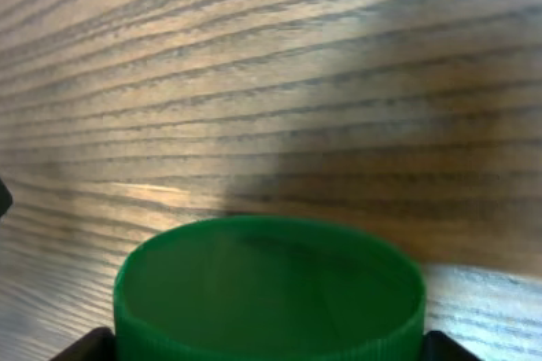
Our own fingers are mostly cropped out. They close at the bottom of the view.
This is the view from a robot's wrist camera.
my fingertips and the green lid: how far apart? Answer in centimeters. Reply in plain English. The green lid is 1.7 cm away.
